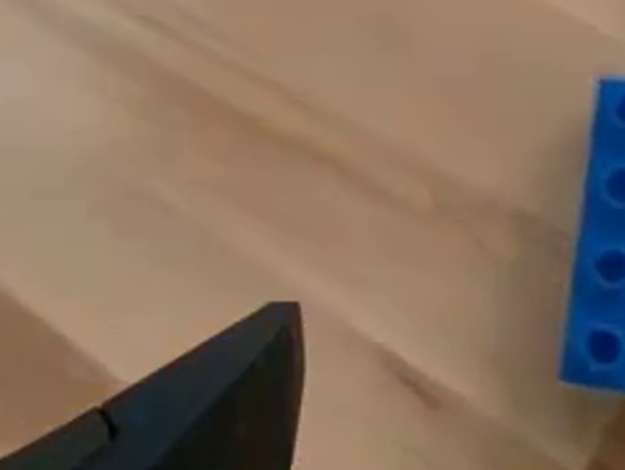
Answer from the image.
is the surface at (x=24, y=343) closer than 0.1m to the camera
No
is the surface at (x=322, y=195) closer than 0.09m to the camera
No
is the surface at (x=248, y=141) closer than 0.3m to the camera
Yes
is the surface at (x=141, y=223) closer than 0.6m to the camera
Yes
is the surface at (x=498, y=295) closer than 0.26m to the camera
Yes
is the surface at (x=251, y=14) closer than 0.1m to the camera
No
